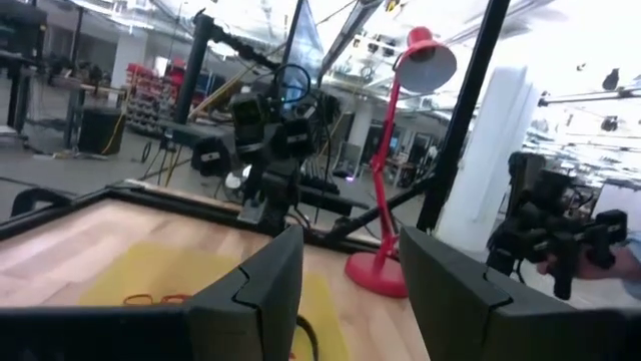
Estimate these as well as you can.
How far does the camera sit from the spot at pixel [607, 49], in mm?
3205mm.
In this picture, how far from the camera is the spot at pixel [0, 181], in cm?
203.9cm.
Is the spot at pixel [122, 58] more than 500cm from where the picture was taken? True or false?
False.
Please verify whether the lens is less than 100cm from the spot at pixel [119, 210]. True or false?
True.
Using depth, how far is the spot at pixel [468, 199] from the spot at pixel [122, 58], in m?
4.304m.
